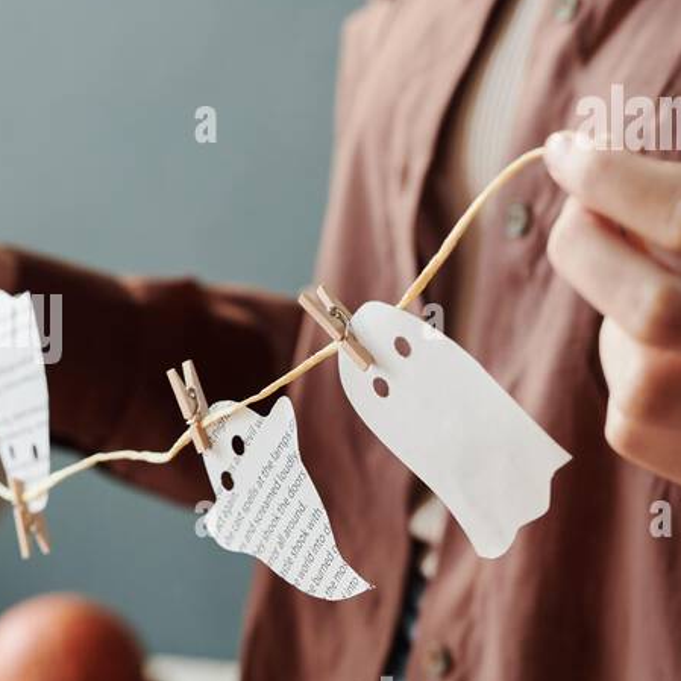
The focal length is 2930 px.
**Question:** Range to the paper ghost cutout near x=452, y=425 (millimeters)?
**Answer:** 1175

